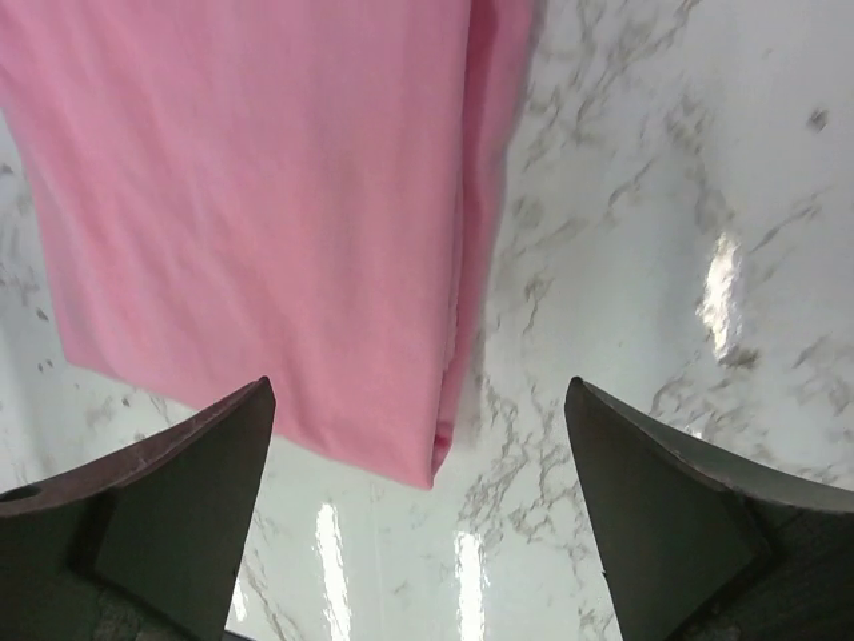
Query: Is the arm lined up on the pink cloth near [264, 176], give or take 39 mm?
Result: Nope
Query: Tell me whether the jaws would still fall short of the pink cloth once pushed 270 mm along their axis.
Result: Nope
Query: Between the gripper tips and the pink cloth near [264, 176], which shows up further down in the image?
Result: The gripper tips
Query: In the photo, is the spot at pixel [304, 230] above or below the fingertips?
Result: Above
